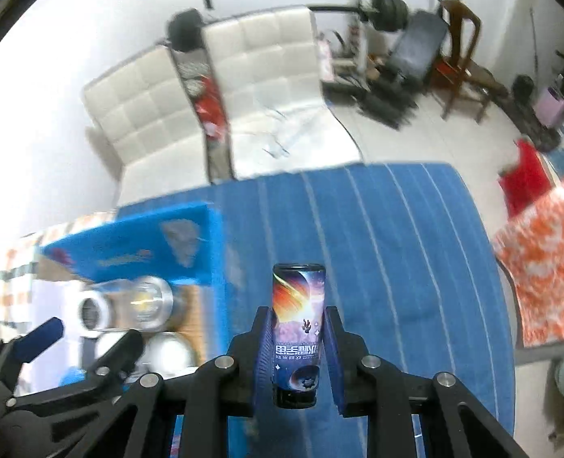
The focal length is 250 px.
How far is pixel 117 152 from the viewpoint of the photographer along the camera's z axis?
2.672 ft

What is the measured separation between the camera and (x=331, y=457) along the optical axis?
0.196 meters

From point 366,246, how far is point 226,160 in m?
0.677

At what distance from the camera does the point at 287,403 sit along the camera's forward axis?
99 millimetres

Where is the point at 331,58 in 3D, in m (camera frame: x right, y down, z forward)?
(0.335, -1.275, 1.509)

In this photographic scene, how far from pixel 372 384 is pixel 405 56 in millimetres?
1684

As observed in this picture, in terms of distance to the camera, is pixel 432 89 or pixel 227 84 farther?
pixel 432 89

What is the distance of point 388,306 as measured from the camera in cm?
27.4

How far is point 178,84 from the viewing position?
708 mm

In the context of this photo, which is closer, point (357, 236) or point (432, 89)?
point (357, 236)

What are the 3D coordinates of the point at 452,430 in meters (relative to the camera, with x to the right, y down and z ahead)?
(0.045, 0.053, 0.037)

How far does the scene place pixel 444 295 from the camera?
26.9cm

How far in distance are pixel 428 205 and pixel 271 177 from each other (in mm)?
244

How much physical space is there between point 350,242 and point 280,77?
74.7cm

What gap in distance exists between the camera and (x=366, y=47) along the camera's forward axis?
4.393 ft

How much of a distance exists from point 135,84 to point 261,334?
0.930 meters

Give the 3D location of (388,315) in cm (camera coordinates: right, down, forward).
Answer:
(12.8, 10.4, 26.9)

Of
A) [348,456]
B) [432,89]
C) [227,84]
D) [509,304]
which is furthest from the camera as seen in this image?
[432,89]

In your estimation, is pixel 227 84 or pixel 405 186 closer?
pixel 405 186

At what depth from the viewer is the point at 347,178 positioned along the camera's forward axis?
14.20 inches

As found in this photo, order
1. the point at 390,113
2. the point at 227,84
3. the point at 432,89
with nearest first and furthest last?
the point at 227,84 < the point at 390,113 < the point at 432,89

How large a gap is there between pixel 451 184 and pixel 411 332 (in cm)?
25.1

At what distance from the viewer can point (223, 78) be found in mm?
736
